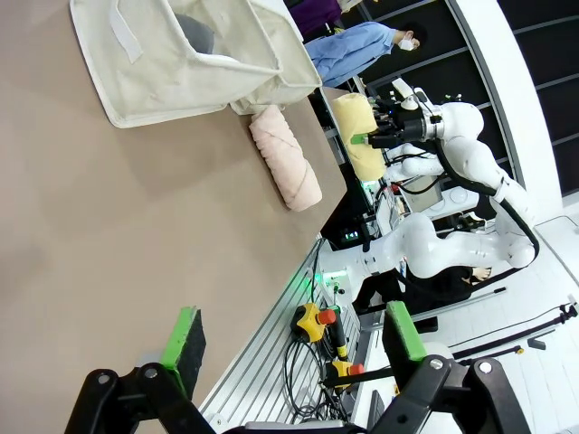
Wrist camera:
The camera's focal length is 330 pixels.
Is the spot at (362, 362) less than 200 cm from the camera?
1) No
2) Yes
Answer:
2)
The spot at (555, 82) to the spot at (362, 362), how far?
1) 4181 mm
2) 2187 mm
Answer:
1)
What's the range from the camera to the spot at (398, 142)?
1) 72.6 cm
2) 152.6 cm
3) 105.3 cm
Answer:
1)
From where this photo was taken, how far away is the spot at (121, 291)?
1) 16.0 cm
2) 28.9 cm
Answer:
2)
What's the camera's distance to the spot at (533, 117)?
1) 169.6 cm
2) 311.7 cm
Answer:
2)
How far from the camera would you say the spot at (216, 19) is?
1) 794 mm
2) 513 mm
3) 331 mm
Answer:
2)
